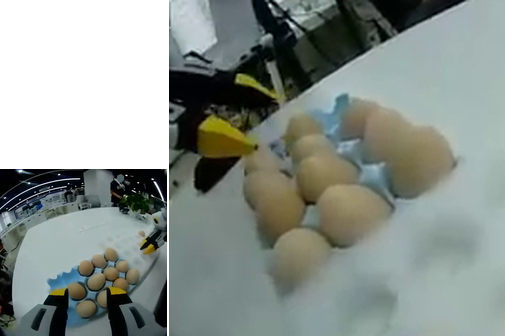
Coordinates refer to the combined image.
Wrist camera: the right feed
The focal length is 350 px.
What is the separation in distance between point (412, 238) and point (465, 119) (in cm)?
16.3

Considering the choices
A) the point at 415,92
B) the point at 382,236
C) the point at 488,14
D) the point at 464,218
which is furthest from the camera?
the point at 488,14

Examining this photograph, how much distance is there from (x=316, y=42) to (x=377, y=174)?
1907 millimetres

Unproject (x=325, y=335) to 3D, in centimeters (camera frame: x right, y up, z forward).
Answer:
(-1.1, -8.2, 16.3)

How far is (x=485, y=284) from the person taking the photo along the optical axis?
5.37 inches

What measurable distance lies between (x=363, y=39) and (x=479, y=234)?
2.04 metres

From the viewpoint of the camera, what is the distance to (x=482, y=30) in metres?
0.47

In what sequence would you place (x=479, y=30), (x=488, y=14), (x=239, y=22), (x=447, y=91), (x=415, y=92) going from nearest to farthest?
1. (x=447, y=91)
2. (x=415, y=92)
3. (x=479, y=30)
4. (x=488, y=14)
5. (x=239, y=22)

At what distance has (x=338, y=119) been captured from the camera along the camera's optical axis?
14.11 inches

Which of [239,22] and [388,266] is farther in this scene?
[239,22]

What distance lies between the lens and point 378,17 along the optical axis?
83.26 inches

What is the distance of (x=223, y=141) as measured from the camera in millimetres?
270

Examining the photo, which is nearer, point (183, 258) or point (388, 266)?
point (388, 266)

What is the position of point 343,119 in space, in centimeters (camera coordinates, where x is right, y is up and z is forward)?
(0.5, 4.2, 31.1)

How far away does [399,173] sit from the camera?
0.22 m

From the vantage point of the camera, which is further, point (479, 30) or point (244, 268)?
point (479, 30)

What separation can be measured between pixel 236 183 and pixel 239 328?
9.95 inches

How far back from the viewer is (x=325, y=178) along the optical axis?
0.796 ft

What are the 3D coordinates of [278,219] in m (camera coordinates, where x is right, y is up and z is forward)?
(-0.042, -0.034, 0.241)

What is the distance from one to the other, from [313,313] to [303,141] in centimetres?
14.9

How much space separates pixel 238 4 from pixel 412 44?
0.35 m

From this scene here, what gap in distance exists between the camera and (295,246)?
8.05 inches

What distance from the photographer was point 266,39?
61.4 cm
